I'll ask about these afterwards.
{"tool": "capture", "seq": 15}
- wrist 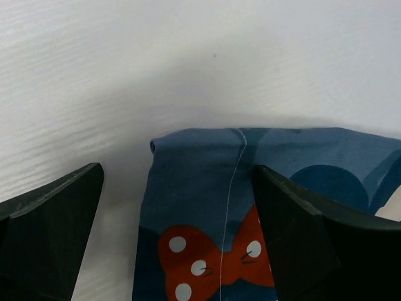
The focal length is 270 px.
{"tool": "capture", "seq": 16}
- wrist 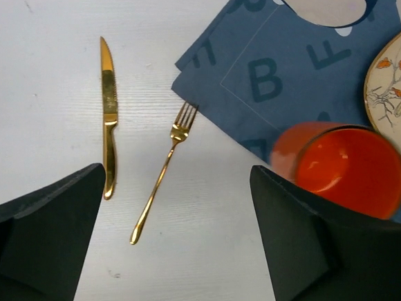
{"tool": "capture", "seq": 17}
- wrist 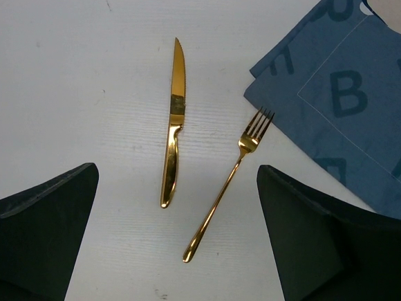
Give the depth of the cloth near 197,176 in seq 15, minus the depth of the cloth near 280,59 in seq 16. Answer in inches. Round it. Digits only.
-9
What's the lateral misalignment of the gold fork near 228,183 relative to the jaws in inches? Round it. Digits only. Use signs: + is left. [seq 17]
-2
